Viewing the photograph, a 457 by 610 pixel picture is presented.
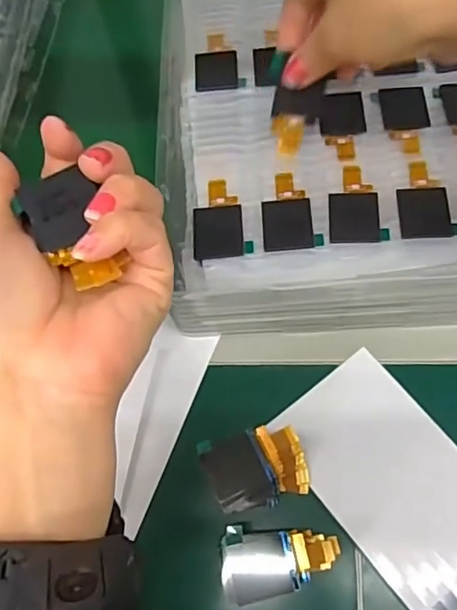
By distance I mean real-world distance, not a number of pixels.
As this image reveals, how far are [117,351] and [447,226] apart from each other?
7.67 inches

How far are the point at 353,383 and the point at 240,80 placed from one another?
20.8 cm

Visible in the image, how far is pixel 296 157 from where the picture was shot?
12.78 inches

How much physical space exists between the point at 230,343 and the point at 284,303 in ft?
0.35

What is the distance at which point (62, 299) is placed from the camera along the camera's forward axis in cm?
20.6

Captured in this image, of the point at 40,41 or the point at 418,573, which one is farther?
the point at 40,41

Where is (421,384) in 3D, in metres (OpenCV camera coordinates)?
(0.176, 0.073, 0.480)

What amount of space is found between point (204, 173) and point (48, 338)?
0.17 meters

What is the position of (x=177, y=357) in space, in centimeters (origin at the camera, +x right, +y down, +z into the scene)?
(-3.2, 3.4, 35.6)

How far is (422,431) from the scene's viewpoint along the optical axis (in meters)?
0.32

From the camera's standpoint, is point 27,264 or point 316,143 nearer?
point 27,264

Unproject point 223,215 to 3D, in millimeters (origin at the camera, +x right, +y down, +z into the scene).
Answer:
(-2, -51, 312)

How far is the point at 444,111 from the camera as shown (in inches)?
12.82

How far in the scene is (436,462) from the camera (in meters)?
0.32

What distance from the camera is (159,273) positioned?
0.712 ft

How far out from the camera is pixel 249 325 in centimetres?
34.4

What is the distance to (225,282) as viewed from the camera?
305 mm

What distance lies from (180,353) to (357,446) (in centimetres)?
12.7

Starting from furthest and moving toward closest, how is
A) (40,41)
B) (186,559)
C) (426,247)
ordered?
(40,41), (186,559), (426,247)

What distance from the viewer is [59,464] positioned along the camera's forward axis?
0.19 meters

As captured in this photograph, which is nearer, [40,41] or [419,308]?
[419,308]

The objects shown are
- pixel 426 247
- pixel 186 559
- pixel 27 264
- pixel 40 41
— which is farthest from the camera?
pixel 40 41

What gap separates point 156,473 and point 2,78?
32.4 cm
